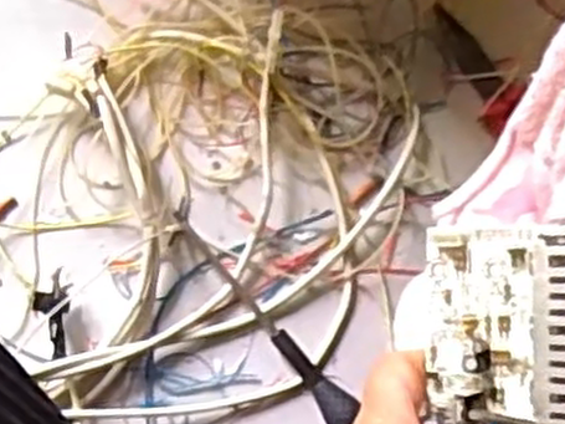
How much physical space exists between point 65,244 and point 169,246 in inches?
3.34

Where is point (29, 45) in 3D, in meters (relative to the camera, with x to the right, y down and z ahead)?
(-0.207, -0.136, 0.742)

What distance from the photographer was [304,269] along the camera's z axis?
74.5 cm

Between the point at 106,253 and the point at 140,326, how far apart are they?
0.065 m

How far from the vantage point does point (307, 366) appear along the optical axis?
2.388ft

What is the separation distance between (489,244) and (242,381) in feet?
1.208

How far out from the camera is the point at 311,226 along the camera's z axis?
0.746 metres

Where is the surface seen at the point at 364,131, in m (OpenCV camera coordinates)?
(0.061, -0.062, 0.746)

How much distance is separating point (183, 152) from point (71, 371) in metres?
0.195

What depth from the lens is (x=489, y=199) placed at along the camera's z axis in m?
0.499

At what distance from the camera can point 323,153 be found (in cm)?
74.5

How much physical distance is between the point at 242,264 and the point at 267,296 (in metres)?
0.032

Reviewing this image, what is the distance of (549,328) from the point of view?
36.8cm

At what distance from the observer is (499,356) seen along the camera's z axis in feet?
1.314

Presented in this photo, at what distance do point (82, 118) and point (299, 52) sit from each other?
0.590 ft

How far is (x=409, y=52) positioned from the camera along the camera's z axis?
75.5 centimetres

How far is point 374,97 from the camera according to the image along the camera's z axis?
29.22 inches

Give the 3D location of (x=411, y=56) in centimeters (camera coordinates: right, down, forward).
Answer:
(9.7, -12.1, 75.6)
